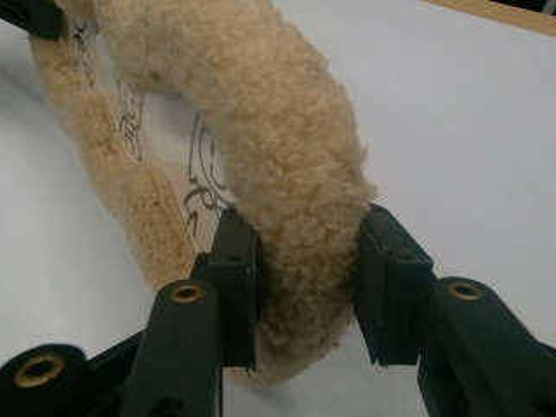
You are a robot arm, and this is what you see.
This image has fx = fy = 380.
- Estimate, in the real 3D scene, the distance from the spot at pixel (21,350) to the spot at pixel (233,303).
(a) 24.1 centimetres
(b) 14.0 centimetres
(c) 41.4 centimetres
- (b)
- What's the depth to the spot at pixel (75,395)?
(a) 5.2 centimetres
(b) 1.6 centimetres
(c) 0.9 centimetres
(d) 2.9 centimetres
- (a)
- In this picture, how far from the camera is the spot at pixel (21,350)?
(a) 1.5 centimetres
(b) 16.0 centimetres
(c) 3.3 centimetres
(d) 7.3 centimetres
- (b)
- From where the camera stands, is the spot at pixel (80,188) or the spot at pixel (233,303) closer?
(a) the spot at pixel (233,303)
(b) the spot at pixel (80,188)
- (a)
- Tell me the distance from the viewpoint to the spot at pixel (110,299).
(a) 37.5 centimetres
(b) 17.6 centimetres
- (b)
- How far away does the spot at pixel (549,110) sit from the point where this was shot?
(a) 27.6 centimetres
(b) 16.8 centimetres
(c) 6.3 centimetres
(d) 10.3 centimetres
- (a)
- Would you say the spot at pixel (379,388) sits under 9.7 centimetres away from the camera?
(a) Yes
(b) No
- (b)
